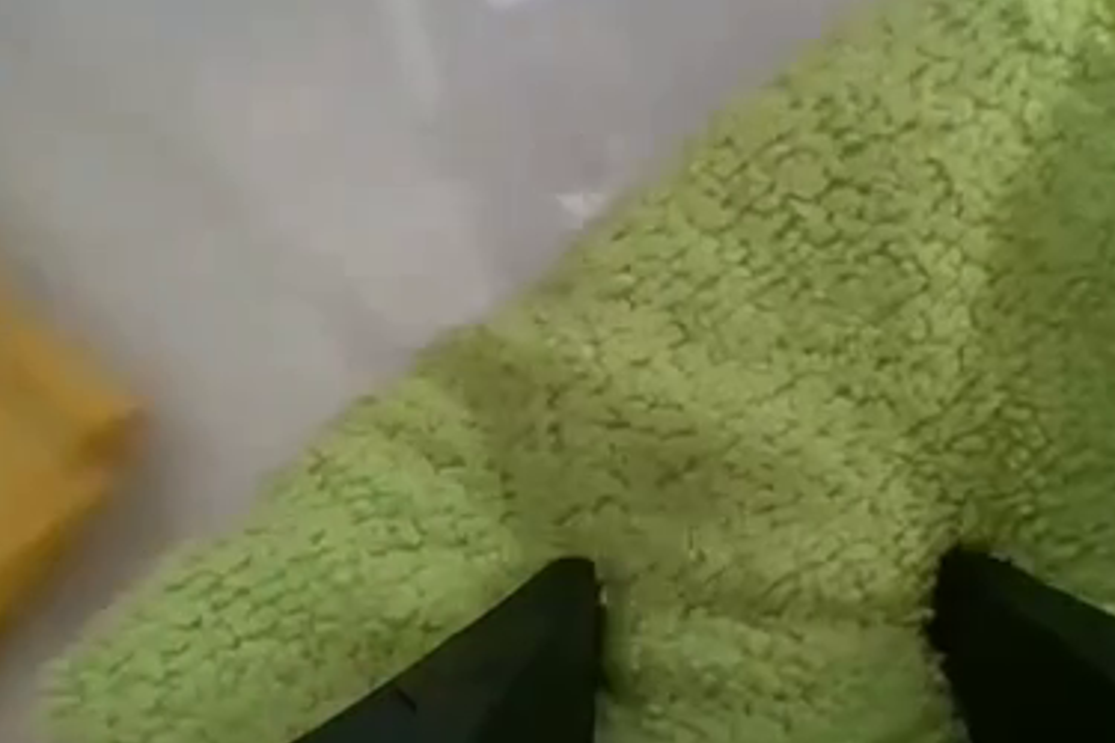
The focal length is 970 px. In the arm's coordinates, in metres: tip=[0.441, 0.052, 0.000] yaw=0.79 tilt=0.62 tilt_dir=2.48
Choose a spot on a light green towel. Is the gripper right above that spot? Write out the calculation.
Light green towel: pixel (917, 405)
Where the gripper would land: (783, 597)
Gap right in the image: about 0.014 m
Gap up in the image: about 0.020 m
Image right, in the arm's axes = (cos(yaw), sin(yaw)) = (cos(0.79), sin(0.79)) = (0.704, 0.710)
Image up, in the arm's axes = (-sin(yaw), cos(yaw)) = (-0.710, 0.704)
Move = gap right * image right + gap up * image up = 0.014 * (0.704, 0.710) + 0.020 * (-0.710, 0.704) = (-0.004, 0.024) m
Target = tip + move = (0.441, 0.052) + (-0.004, 0.024) = (0.437, 0.076) m
Length of the move = sqrt((-0.004)^2 + 0.024^2) = 0.024 m
Lined up (within 0.02 m)? 0.024 >= 0.02, so no
